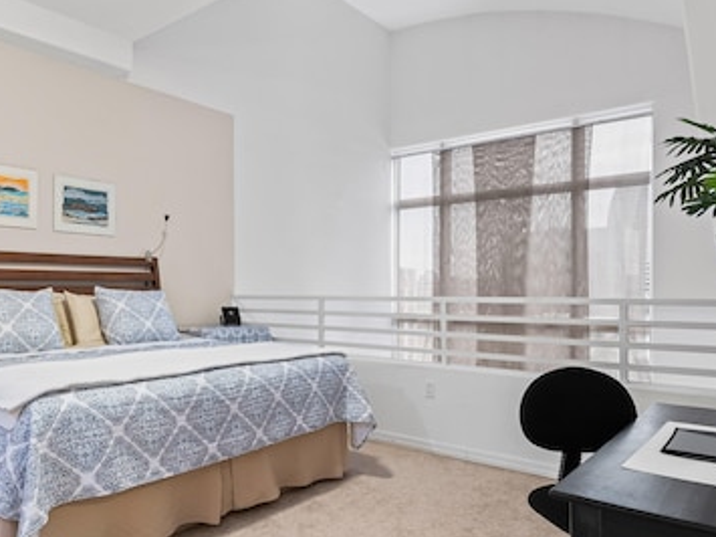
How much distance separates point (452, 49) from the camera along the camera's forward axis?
22.7 ft

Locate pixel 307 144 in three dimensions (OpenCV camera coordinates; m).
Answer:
(-0.55, -1.27, 6.23)

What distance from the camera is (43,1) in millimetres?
3689

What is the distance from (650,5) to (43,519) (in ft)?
19.2

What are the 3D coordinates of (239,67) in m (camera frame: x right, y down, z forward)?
(-1.12, -1.84, 5.50)

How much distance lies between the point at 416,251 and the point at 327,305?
1.35 metres

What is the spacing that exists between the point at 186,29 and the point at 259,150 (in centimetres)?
124

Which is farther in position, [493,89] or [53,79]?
[493,89]

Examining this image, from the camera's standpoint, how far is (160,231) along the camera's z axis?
4.71 meters

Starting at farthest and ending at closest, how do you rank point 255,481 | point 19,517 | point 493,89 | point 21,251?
point 493,89 → point 21,251 → point 255,481 → point 19,517

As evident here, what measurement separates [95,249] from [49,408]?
2528 millimetres

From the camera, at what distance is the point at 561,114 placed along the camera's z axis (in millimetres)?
6326

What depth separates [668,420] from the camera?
6.38ft

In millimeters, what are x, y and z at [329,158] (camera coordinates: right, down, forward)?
(-339, -1165, 6489)

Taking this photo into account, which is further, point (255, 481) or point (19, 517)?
point (255, 481)

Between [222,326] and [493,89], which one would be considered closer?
[222,326]

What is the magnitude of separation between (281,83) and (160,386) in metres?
4.22

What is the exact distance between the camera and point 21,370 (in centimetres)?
226

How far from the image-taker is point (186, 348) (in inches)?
130

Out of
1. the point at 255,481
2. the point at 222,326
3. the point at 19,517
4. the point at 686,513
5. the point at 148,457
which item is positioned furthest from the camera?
the point at 222,326

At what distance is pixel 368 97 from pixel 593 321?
429 centimetres

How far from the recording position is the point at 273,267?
226 inches

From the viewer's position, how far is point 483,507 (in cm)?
312
